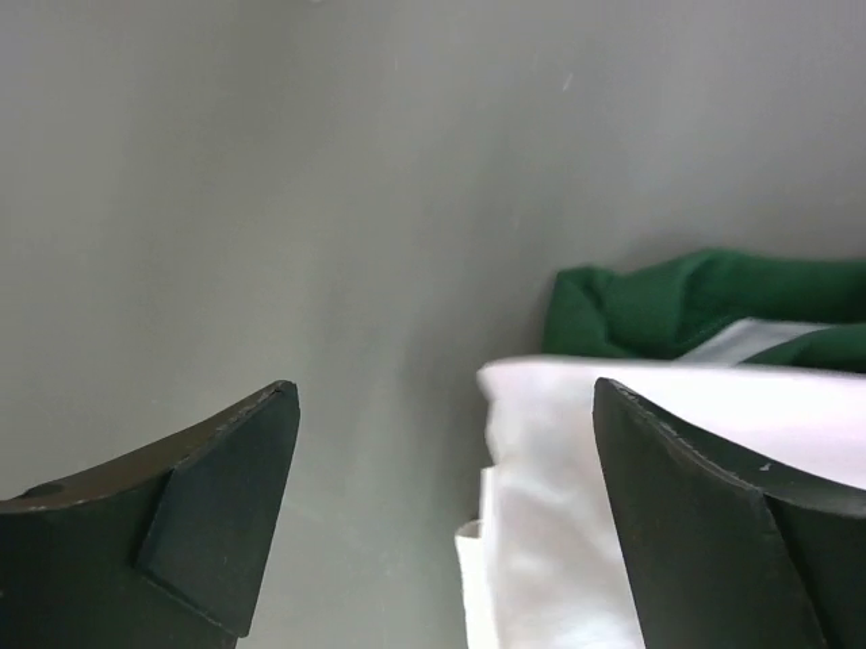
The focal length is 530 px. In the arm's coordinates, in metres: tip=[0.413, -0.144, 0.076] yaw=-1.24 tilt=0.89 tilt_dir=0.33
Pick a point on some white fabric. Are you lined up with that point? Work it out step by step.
White fabric: at (782, 413)
Spot straight below the gripper: (445, 378)
Error right in the picture ≈ 0.110 m
Error up in the picture ≈ -0.009 m
Picture right, in the arm's axes = (cos(yaw), sin(yaw)) = (cos(-1.24), sin(-1.24)) = (0.325, -0.946)
Picture up, in the arm's axes = (-sin(yaw), cos(yaw)) = (0.946, 0.325)
Move = error right × picture right + error up × picture up = 0.110 × (0.325, -0.946) + (-0.009) × (0.946, 0.325) = (0.027, -0.107) m
New position = tip + move = (0.413, -0.144) + (0.027, -0.107) = (0.440, -0.251) m
Distance to move = √(0.027² + (-0.107)²) = 0.110 m
Lined up (within 0.02 m)? 0.110 ≥ 0.02, so no
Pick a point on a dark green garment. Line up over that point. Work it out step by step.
Dark green garment: at (656, 311)
Spot straight below the gripper: (445, 378)
Error right in the picture ≈ 0.073 m
Error up in the picture ≈ 0.025 m
Picture right, in the arm's axes = (cos(yaw), sin(yaw)) = (cos(-1.24), sin(-1.24)) = (0.325, -0.946)
Picture up, in the arm's axes = (-sin(yaw), cos(yaw)) = (0.946, 0.325)
Move = error right × picture right + error up × picture up = 0.073 × (0.325, -0.946) + 0.025 × (0.946, 0.325) = (0.047, -0.061) m
New position = tip + move = (0.413, -0.144) + (0.047, -0.061) = (0.460, -0.205) m
Distance to move = √(0.047² + (-0.061)²) = 0.077 m
Lined up to begin with (within 0.02 m)? 0.077 ≥ 0.02, so no
